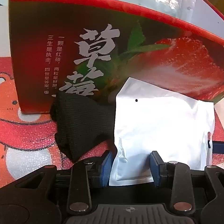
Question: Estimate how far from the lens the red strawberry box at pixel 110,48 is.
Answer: Its depth is about 121 mm.

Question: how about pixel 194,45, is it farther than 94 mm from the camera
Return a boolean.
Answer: true

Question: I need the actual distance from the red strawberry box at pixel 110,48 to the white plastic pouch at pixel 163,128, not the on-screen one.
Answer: Close to 103 mm.

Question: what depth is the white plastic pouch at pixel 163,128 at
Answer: 181 mm or so.

